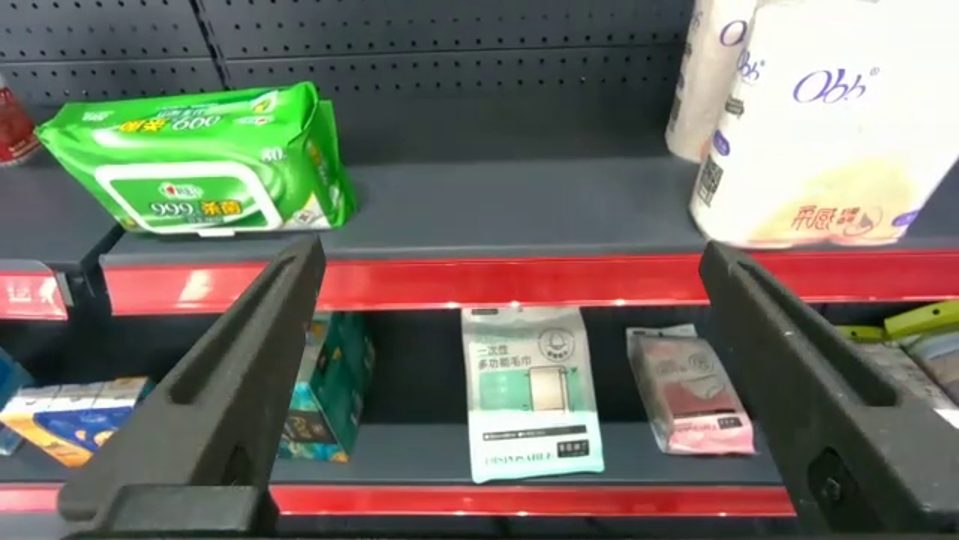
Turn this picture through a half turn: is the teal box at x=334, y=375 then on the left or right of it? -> right
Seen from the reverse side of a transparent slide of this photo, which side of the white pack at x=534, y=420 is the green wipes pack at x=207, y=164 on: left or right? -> right
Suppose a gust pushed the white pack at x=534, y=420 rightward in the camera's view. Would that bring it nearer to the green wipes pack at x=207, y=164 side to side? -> no
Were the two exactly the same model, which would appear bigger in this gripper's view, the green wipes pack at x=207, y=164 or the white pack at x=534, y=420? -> the green wipes pack
